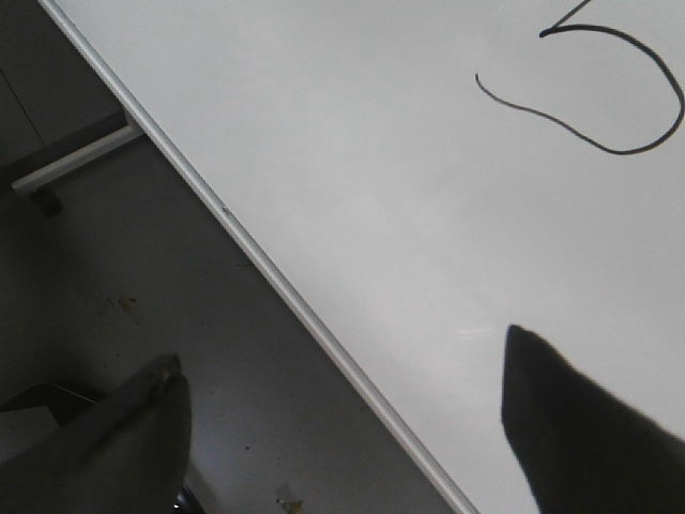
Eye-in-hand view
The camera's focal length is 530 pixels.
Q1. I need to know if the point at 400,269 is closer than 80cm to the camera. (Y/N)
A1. Y

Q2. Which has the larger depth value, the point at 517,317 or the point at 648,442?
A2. The point at 517,317 is farther.

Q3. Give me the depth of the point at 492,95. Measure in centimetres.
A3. Its depth is about 32.6cm.

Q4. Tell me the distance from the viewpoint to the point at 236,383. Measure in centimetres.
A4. 108.7cm or so.

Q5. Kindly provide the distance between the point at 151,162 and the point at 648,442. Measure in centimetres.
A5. Around 133.0cm, point to point.

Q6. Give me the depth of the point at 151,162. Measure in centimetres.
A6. Roughly 128.6cm.

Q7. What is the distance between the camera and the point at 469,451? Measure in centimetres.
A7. That's 38.7cm.

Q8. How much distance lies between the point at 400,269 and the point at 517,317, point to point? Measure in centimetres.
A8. roughly 8.9cm

